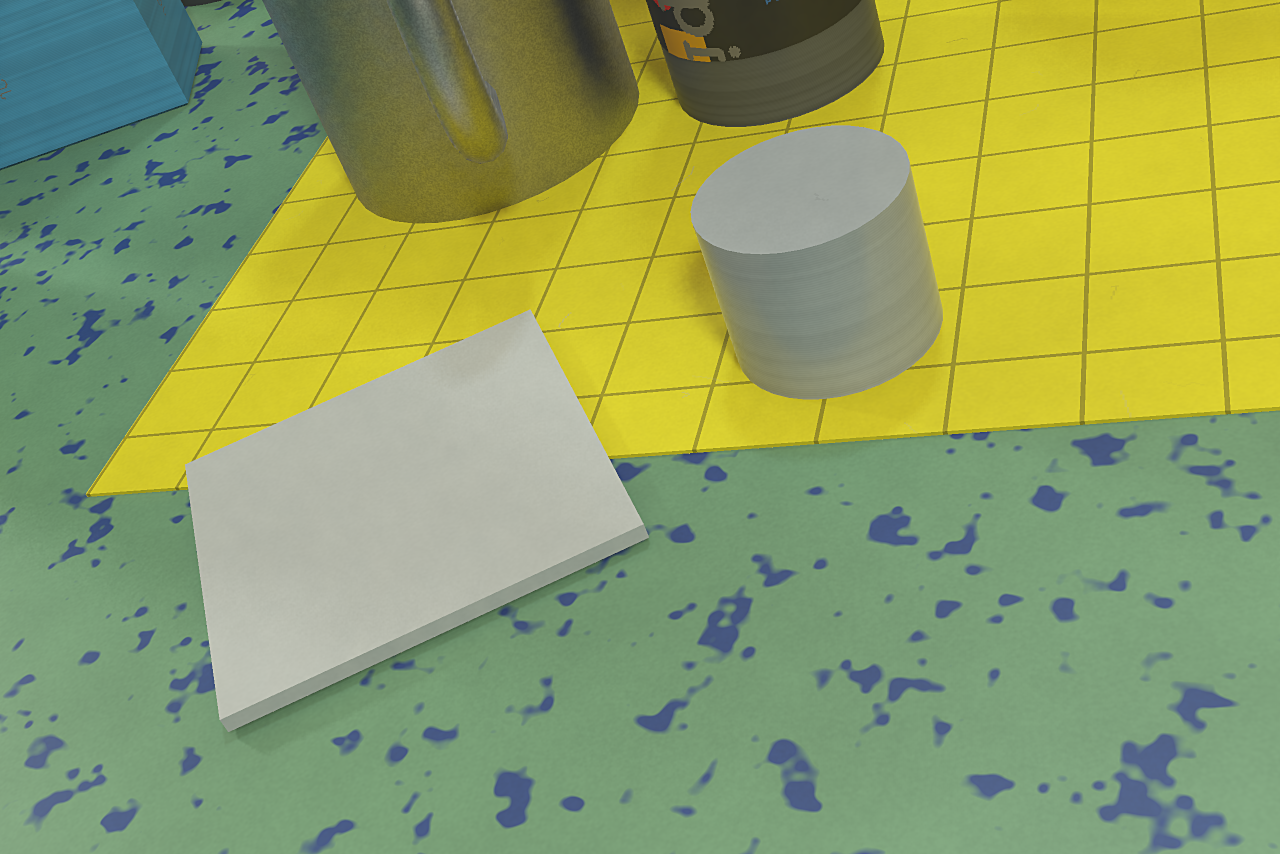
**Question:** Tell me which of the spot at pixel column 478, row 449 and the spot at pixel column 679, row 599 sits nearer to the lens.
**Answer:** spot at pixel column 679, row 599

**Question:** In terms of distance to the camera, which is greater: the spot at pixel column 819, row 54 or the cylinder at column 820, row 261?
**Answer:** spot at pixel column 819, row 54

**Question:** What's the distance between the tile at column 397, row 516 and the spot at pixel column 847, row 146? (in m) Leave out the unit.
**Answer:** 0.091

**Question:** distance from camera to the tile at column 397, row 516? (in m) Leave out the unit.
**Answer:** 0.251

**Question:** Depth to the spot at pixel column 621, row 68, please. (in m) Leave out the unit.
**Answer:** 0.331

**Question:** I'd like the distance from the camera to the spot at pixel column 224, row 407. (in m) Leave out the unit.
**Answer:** 0.296

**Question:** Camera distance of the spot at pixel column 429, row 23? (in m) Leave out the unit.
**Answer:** 0.259

